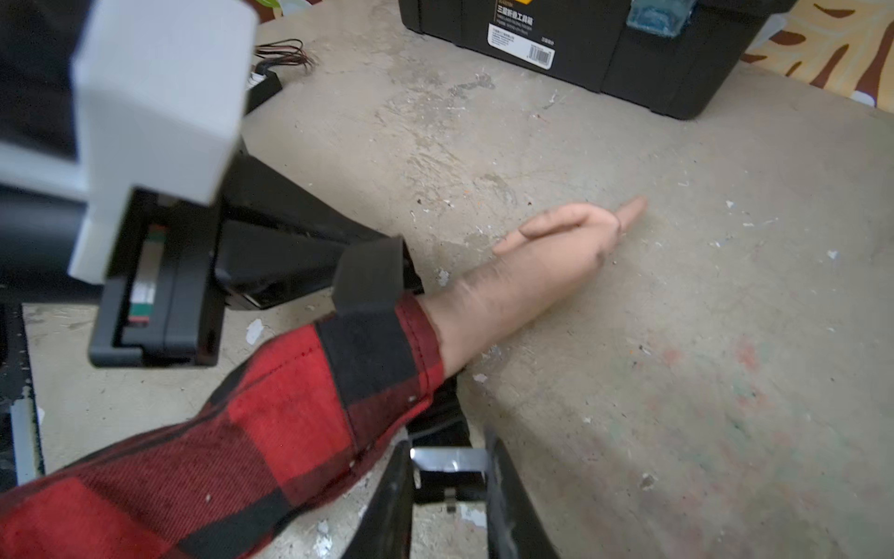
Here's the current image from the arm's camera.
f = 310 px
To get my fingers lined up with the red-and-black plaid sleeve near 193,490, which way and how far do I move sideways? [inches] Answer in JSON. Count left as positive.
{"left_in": 3.2}
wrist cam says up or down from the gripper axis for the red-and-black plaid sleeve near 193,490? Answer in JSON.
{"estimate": "down"}
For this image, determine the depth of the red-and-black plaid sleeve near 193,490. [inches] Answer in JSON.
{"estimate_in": 4.0}
